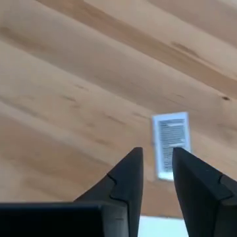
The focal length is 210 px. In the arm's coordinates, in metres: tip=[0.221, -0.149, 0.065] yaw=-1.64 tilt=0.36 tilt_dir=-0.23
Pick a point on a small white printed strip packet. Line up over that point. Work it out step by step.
Small white printed strip packet: at (171, 139)
Where the gripper would land: (146, 137)
Gap right in the image ~ 0.024 m
Gap up in the image ~ -0.002 m
Image right, in the arm's axes = (cos(yaw), sin(yaw)) = (cos(-1.64), sin(-1.64)) = (-0.069, -0.998)
Image up, in the arm's axes = (-sin(yaw), cos(yaw)) = (0.998, -0.069)
Move = gap right * image right + gap up * image up = 0.024 * (-0.069, -0.998) + (-0.002) * (0.998, -0.069) = (-0.004, -0.024) m
Target = tip + move = (0.221, -0.149) + (-0.004, -0.024) = (0.217, -0.173) m
Length of the move = sqrt((-0.004)**2 + (-0.024)**2) = 0.024 m
Lined up already (within 0.02 m)? 0.024 >= 0.02, so no
